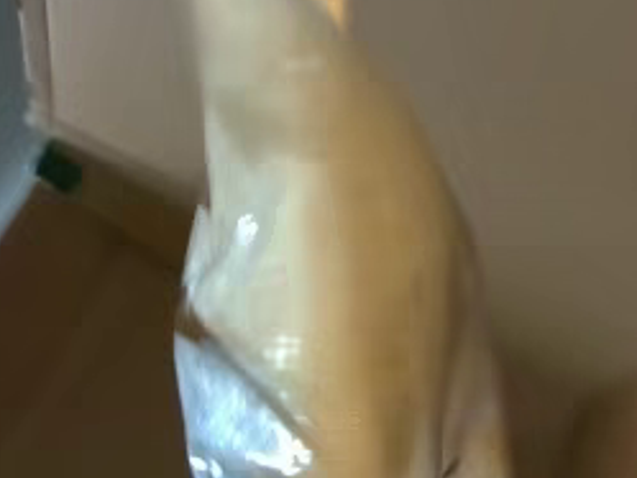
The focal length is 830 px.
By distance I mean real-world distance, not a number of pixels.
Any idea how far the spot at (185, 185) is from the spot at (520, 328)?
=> roughly 445 millimeters
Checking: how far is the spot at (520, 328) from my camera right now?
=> roughly 997 millimeters
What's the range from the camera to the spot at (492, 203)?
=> roughly 795 millimeters
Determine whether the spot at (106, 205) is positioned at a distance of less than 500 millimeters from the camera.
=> no
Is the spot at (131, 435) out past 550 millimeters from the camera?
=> yes
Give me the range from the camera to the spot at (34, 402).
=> roughly 966 millimeters
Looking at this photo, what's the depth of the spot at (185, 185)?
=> roughly 1038 millimeters
